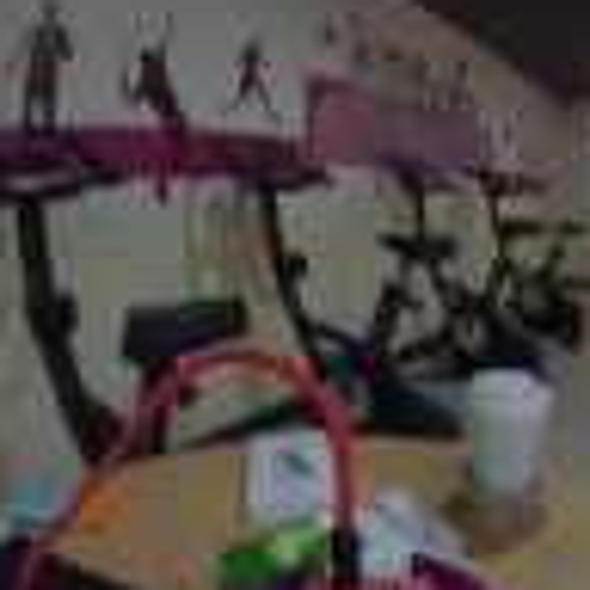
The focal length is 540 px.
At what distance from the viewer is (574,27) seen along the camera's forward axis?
3.68 metres

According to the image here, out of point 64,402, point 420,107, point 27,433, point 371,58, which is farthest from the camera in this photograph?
point 420,107

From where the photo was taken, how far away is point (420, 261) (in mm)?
1848

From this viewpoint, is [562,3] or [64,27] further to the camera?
[562,3]

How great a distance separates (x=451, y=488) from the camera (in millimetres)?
572

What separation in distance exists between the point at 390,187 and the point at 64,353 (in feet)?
8.03

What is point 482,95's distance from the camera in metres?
4.38

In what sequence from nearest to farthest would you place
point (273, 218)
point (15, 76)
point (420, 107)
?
point (15, 76) < point (273, 218) < point (420, 107)

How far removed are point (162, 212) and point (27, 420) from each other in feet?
3.23

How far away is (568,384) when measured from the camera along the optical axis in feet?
10.04

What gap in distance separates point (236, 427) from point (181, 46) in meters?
1.82

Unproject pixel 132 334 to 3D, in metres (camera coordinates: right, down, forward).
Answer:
(-0.313, 0.069, 0.997)

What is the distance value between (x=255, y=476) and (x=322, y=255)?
94.24 inches

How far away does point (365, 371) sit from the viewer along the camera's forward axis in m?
2.02

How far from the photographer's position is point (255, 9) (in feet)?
7.89

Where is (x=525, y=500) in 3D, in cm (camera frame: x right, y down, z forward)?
(23.0, 20.6, 47.9)

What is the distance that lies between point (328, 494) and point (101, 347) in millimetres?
1662

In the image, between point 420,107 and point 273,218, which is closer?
point 273,218

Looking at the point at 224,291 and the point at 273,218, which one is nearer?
the point at 273,218

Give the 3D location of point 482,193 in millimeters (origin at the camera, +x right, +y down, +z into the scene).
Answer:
(1567, -897, 4349)

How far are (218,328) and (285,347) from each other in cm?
172.6

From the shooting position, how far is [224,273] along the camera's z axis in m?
2.44

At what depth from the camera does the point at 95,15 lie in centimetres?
179.8
